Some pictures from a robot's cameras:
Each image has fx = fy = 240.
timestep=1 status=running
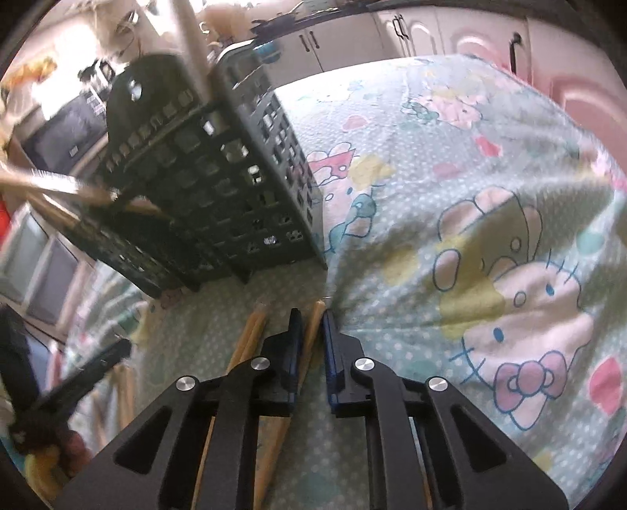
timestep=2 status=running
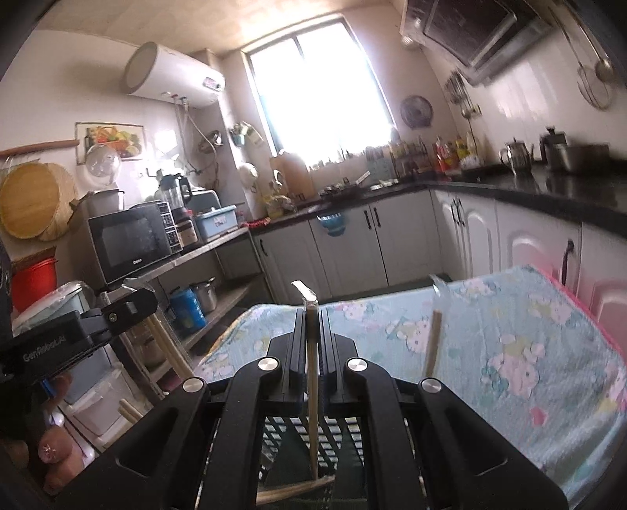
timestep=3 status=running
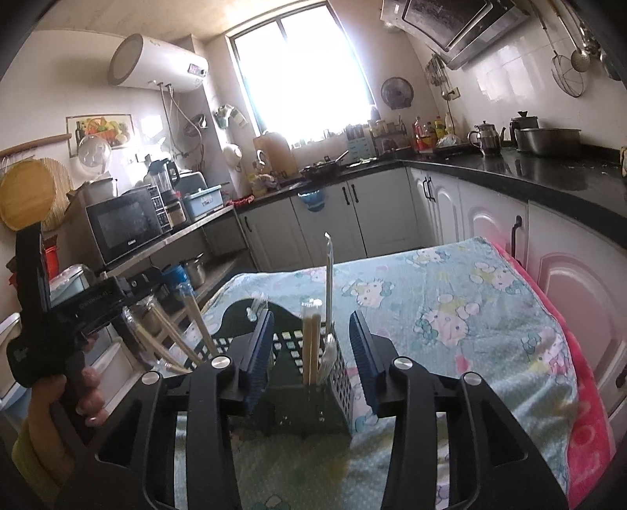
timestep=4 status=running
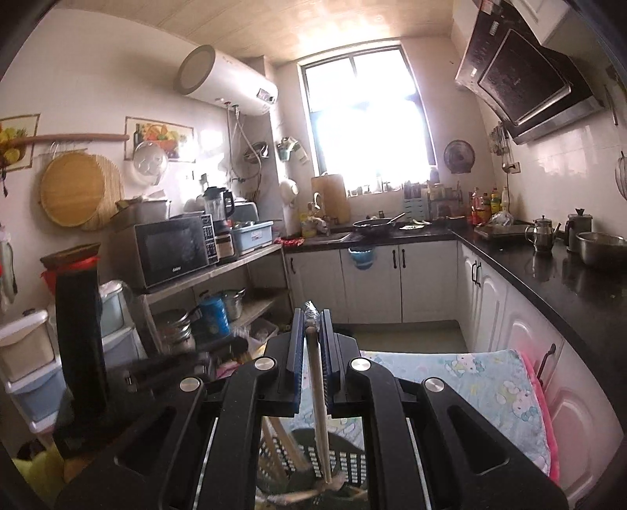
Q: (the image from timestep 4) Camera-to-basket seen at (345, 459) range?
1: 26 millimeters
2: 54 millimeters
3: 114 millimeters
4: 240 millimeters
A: 4
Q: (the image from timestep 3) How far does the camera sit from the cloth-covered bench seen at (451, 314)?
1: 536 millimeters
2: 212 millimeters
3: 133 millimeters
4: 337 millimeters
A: 4
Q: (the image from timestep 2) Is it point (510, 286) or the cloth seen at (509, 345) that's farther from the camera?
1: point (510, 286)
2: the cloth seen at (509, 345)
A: 1
